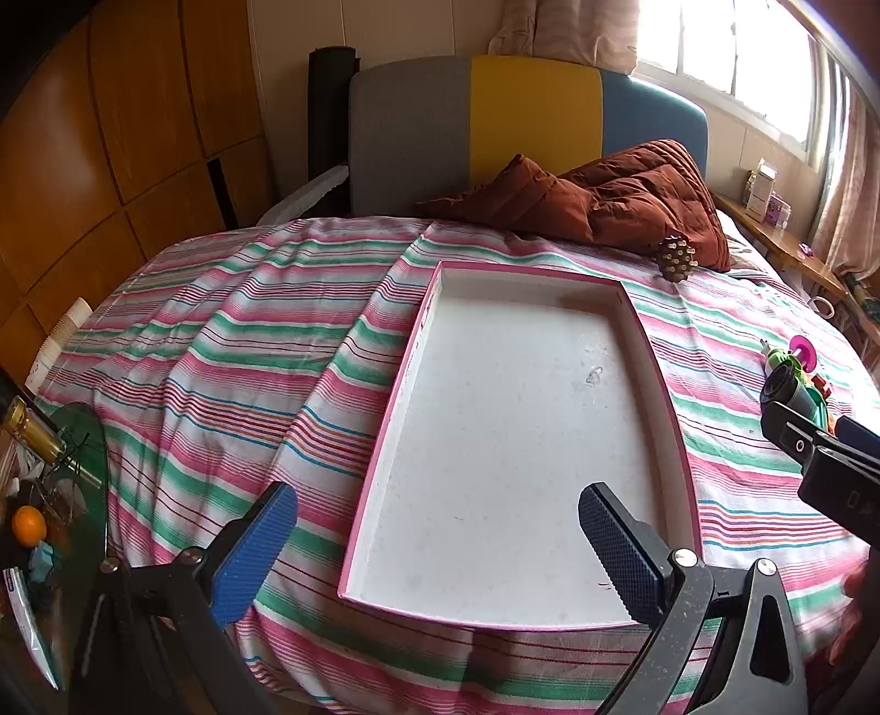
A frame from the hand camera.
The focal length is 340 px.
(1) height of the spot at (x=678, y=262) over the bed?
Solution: about 23 mm
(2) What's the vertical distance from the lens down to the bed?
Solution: about 192 mm
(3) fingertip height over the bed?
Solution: about 71 mm
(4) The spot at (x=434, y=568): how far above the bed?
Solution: about 0 mm
